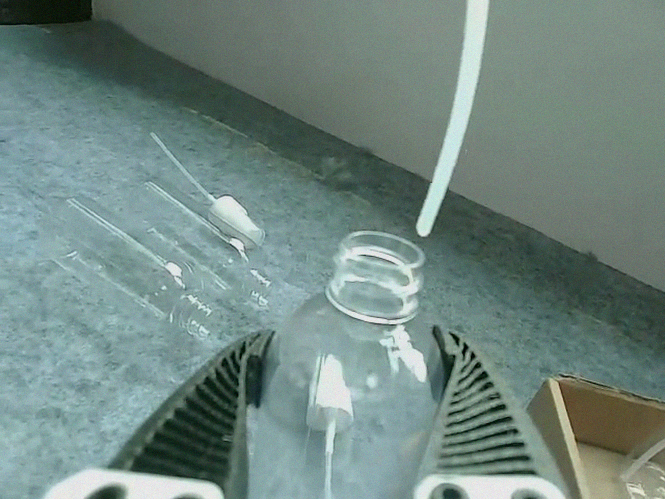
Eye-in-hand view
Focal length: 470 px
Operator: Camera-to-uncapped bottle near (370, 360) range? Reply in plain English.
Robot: The camera depth at the uncapped bottle near (370, 360) is 3.6 inches.
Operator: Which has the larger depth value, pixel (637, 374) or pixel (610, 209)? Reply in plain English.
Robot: Of the two, pixel (637, 374) and pixel (610, 209), the farther is pixel (610, 209).
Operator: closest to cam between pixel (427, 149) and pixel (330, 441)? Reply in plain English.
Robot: Of pixel (427, 149) and pixel (330, 441), the camera is closer to pixel (330, 441).
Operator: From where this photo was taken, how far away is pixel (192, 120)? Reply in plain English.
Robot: Seen from the camera, pixel (192, 120) lies at a depth of 18.8 inches.
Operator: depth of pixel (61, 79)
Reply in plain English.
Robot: Seen from the camera, pixel (61, 79) lies at a depth of 19.1 inches.
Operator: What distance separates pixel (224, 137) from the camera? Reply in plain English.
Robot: Pixel (224, 137) is at a depth of 18.2 inches.
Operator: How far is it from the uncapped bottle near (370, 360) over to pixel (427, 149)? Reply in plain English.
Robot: The distance of the uncapped bottle near (370, 360) from pixel (427, 149) is about 16.1 inches.
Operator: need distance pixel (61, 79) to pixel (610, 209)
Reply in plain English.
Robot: Going straight from pixel (61, 79) to pixel (610, 209) covers 21.6 inches.
